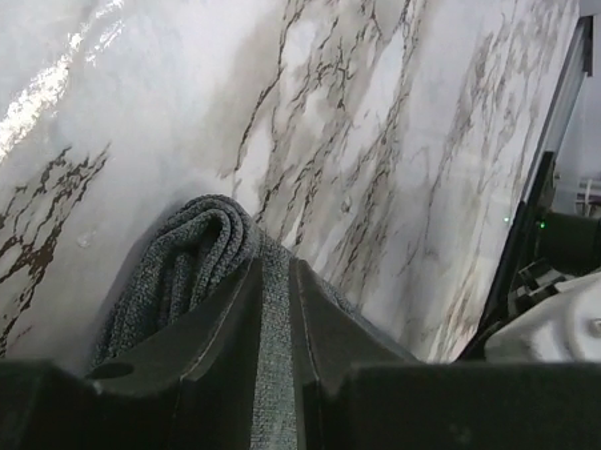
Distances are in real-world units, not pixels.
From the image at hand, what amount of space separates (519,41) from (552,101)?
0.635 feet

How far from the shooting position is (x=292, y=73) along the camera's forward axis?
170 millimetres

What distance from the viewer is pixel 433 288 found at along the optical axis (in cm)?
33.2

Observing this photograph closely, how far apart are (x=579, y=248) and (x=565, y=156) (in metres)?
0.217

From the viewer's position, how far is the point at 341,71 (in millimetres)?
195

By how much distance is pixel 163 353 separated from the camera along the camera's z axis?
0.263 ft

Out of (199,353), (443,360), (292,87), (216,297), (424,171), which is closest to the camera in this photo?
(199,353)

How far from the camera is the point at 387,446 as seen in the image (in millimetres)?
31

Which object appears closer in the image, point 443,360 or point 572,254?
point 443,360

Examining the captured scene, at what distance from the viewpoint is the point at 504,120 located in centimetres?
40.7

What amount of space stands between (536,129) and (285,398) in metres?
0.443

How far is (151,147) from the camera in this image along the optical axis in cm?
12.8

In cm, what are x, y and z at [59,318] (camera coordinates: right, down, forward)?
(-5.4, 2.1, 11.5)

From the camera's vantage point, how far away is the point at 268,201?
0.565 feet

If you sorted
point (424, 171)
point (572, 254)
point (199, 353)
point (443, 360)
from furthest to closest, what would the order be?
point (572, 254) → point (443, 360) → point (424, 171) → point (199, 353)

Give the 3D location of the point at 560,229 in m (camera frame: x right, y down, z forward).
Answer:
(0.260, 0.004, 0.525)

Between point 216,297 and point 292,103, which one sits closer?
point 216,297

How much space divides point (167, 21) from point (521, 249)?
0.468m

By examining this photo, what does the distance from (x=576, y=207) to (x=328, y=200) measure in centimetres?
77.1

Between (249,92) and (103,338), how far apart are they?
80mm

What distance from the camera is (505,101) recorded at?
0.401m

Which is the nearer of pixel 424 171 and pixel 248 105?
pixel 248 105

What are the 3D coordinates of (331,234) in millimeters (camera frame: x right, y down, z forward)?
(12, 4, 211)
